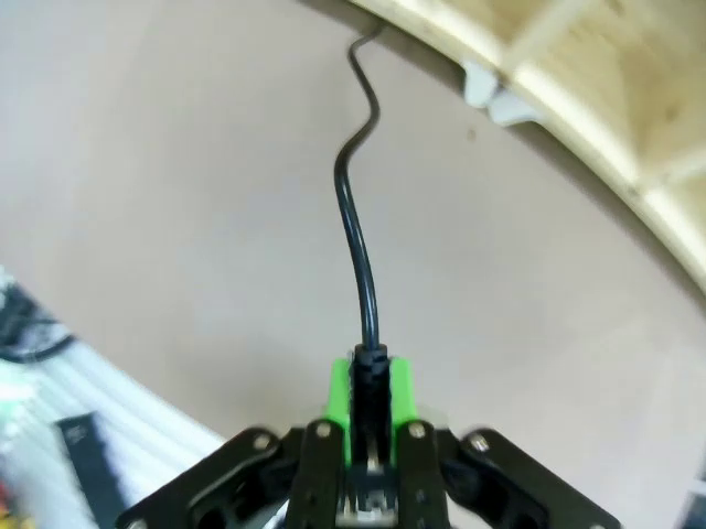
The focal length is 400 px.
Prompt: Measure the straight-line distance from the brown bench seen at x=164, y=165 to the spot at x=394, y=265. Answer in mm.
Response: Close to 217 millimeters.

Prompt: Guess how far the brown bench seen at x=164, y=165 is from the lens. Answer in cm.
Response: Close to 30.9 centimeters.

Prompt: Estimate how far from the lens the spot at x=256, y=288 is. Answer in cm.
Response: It's roughly 31.0 centimeters from the lens.

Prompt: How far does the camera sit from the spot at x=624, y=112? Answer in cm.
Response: Somewhere near 35.1 centimeters.

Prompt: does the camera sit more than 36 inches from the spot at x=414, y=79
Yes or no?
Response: No.

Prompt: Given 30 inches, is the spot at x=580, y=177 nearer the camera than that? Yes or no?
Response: Yes.

